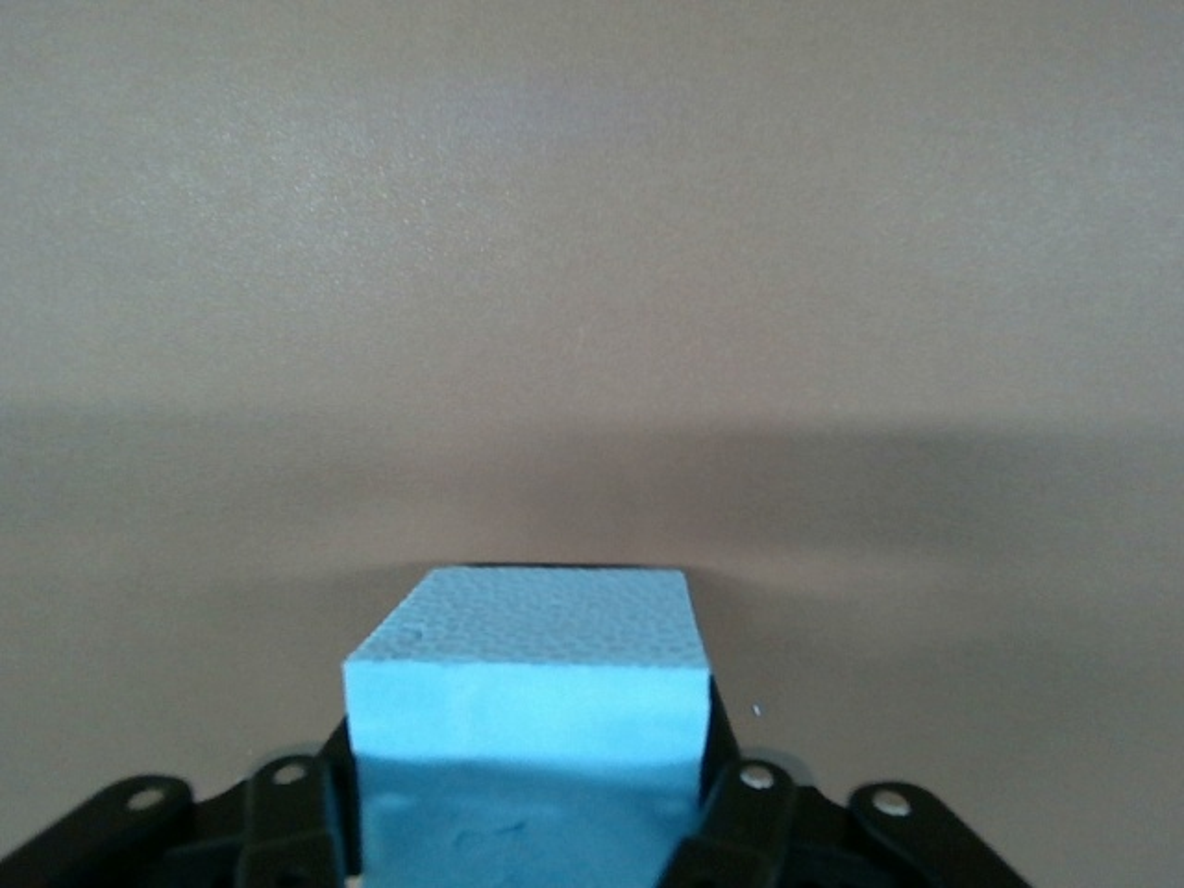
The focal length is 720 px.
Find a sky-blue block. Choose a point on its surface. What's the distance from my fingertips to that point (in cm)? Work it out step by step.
Where the fingertips would meet: pixel (549, 707), depth: about 16.4 cm
Sky-blue block: pixel (528, 703), depth: about 11.7 cm
Ahead = object depth - fingertip depth = 11.7 - 16.4 = -4.7 cm
Right of the fingertips: about 0.0 cm
Down from the fingertips: about -1.8 cm
Total distance = sqrt(ahead^2 + right^2 + down^2) = sqrt((-4.7)^2 + 0.0^2 + (-1.8)^2) = 5.0 cm
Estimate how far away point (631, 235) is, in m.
0.169
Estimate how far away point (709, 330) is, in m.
0.172
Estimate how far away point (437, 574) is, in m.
0.174
